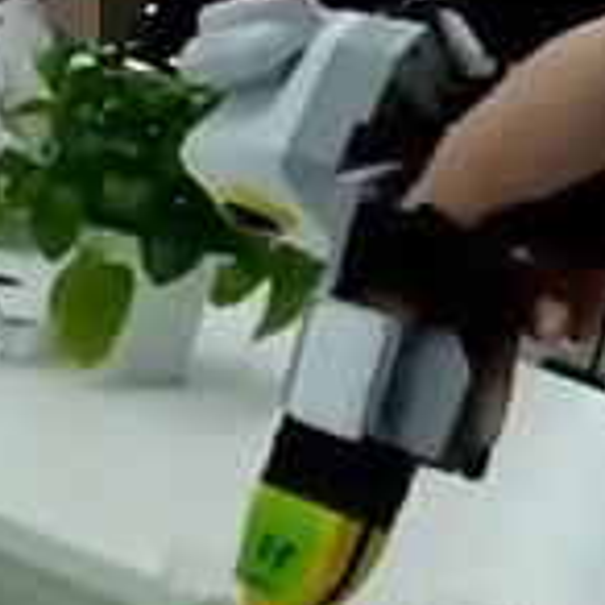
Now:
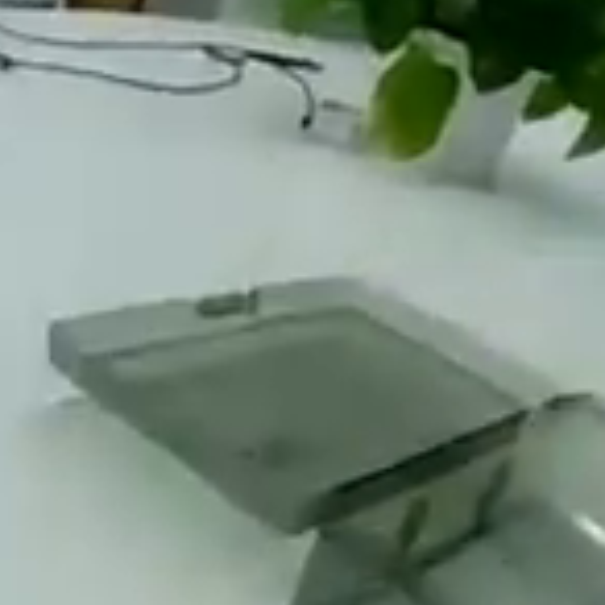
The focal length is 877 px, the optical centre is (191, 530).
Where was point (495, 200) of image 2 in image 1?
[182, 397]
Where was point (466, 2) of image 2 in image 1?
[137, 193]
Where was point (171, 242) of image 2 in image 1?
out of view
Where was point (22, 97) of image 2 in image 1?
out of view
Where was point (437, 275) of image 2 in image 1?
[104, 487]
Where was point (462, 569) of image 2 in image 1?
out of view
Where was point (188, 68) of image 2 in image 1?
out of view
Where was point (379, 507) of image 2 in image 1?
out of view
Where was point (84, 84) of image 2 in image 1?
out of view
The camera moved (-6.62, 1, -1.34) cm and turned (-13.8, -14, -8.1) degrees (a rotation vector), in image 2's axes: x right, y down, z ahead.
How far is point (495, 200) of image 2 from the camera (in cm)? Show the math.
Match in image 1: (182, 397)
Lens distortion: too large to triangulate
Depth: about 72.6 cm
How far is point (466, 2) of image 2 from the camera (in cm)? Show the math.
Match in image 1: (137, 193)
Lens distortion: too large to triangulate
Depth: about 59.6 cm
